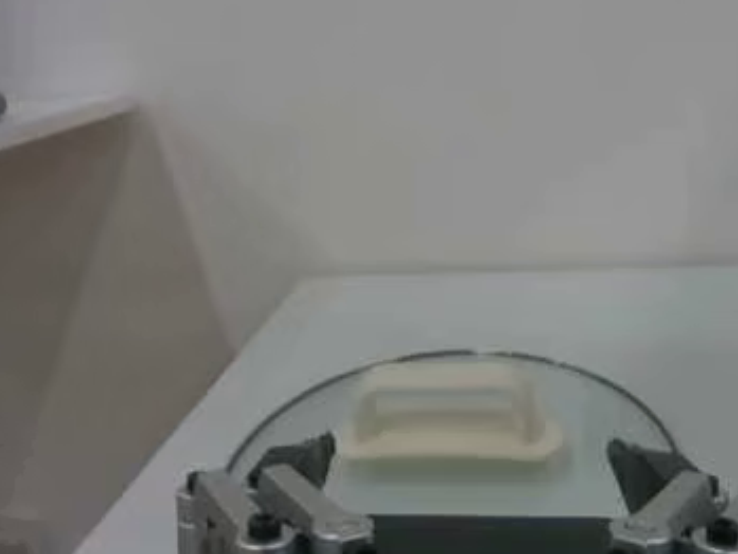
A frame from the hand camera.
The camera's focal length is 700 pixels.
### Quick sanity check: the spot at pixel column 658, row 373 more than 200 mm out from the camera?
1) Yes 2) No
1

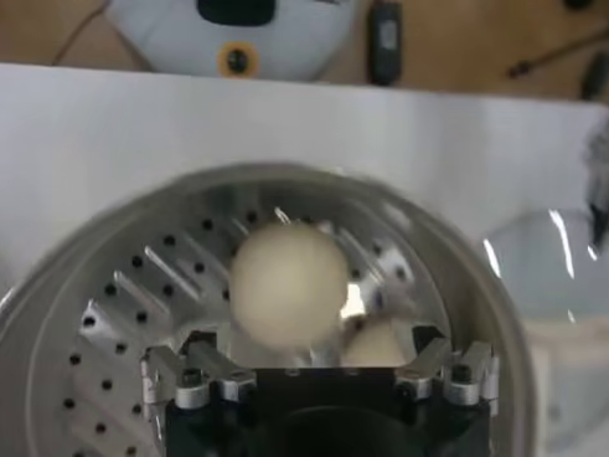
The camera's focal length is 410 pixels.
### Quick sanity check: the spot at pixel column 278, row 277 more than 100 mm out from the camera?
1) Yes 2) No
1

